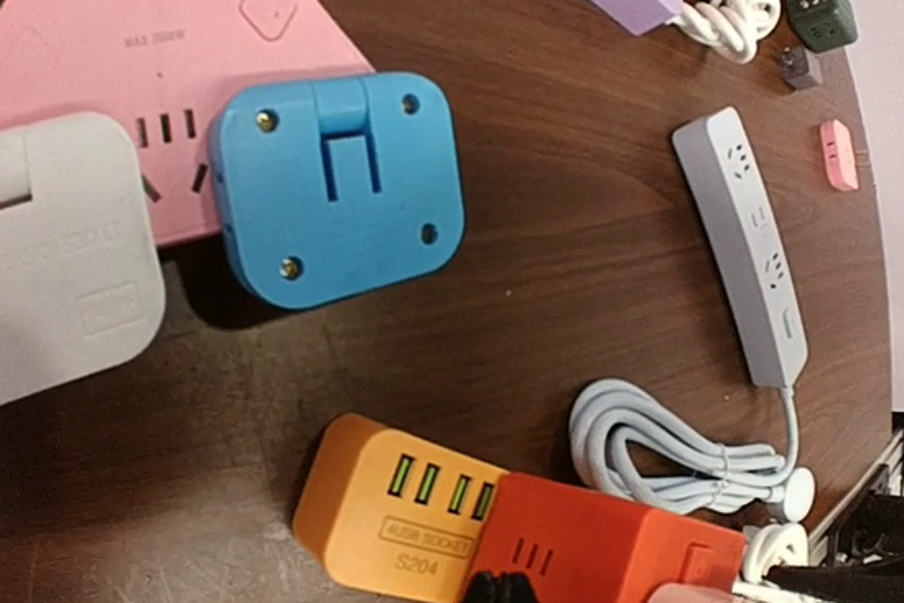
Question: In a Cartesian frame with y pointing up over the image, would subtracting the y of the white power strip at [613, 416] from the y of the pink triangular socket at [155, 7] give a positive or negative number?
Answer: positive

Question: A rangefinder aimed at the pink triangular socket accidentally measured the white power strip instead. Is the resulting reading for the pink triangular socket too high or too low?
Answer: too high

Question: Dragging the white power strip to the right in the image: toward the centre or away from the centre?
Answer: away from the centre

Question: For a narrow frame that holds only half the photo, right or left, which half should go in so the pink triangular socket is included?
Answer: left

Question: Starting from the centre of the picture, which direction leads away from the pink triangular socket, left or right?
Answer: right

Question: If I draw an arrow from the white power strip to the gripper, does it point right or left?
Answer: left

